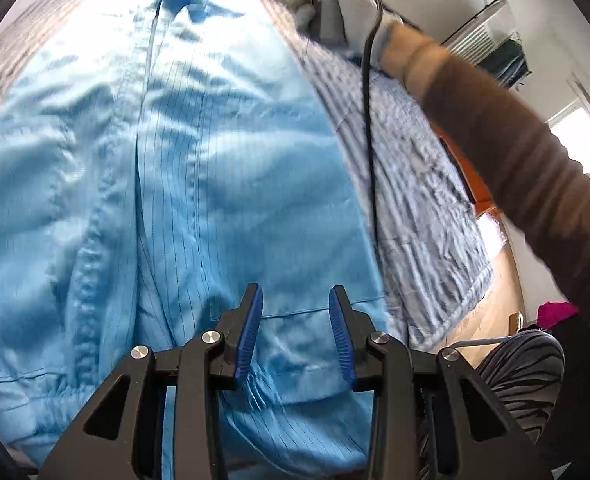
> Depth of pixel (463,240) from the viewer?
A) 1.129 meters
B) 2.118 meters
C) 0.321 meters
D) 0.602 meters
C
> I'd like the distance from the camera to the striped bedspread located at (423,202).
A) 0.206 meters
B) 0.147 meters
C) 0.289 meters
C
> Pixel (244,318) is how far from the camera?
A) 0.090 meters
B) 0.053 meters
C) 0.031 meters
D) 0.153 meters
A
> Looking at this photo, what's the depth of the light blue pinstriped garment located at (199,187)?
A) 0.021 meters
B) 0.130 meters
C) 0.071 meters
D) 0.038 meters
B
